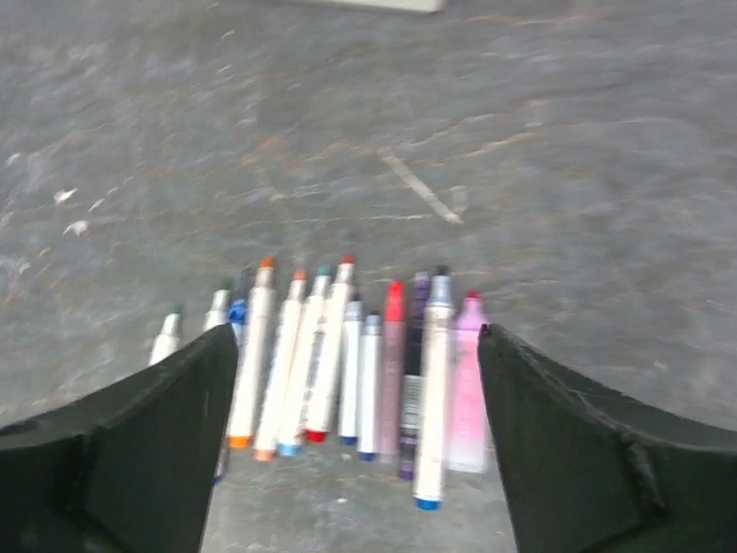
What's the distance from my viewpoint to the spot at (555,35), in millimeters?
343 millimeters.
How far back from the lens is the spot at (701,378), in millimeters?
296 millimeters.
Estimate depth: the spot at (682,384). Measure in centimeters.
29.6 centimeters.
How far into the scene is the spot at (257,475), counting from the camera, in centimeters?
28.5 centimeters.
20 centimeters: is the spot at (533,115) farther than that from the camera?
Yes.
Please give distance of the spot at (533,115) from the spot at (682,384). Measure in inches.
7.5 inches.
